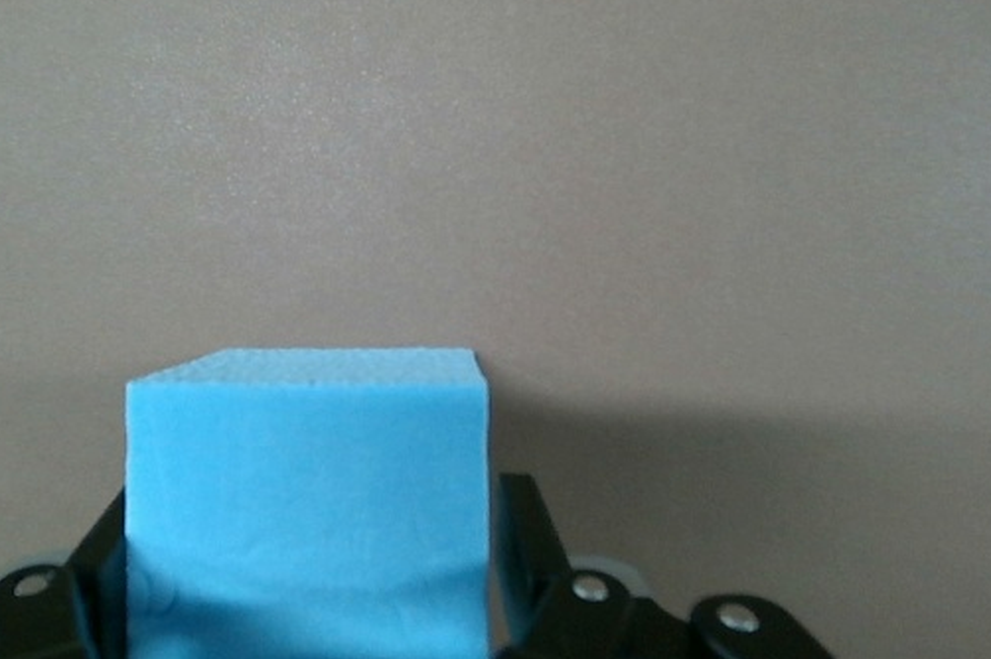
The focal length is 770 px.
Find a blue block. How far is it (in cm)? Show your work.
Position in the image: (308, 531)
Opposite edges: (127, 523), (486, 523)
Apparent size = 486 - 127 = 359 px
True size ≈ 5.8 cm
Depth = focal length × true size / apparent size = 770 × 5.8 / 359 = 12.4 cm
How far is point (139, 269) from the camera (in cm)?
19.0
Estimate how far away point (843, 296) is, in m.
0.176
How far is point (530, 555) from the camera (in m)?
0.122
